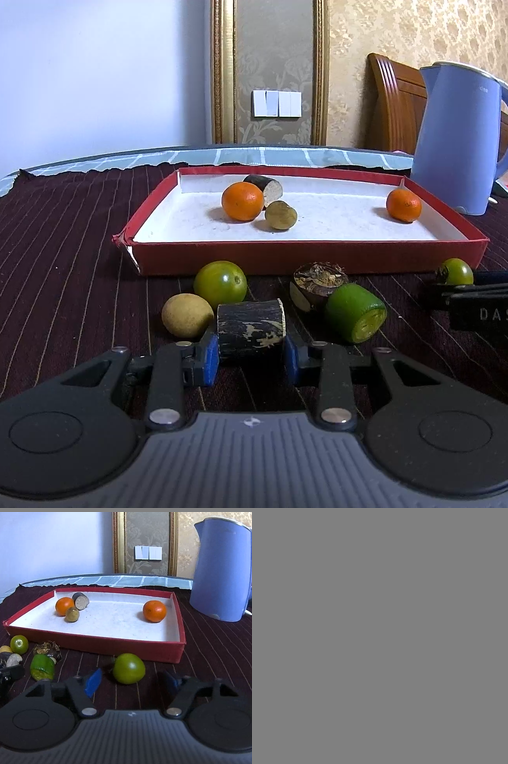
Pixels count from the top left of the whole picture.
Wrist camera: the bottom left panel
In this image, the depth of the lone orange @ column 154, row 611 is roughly 24.1 cm.
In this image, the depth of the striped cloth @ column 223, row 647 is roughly 19.2 cm.
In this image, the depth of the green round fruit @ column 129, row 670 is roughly 13.0 cm.
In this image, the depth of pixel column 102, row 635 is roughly 22.8 cm.
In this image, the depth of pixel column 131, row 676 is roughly 13.3 cm.
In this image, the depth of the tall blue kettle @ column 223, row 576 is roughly 22.8 cm.
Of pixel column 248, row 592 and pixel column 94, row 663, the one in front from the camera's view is pixel column 94, row 663.
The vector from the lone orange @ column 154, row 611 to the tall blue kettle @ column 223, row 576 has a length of 17.1 cm.
